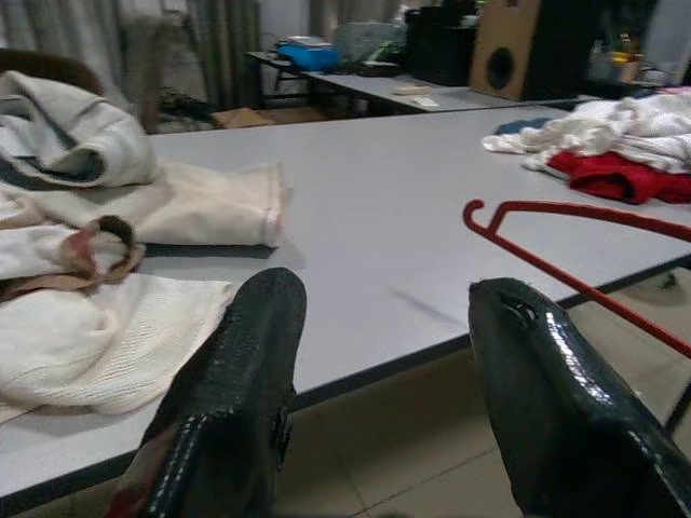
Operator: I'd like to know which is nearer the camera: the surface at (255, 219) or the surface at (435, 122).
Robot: the surface at (255, 219)
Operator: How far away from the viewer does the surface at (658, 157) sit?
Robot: around 60.5 centimeters
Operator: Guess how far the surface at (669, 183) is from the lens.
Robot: around 59.9 centimeters
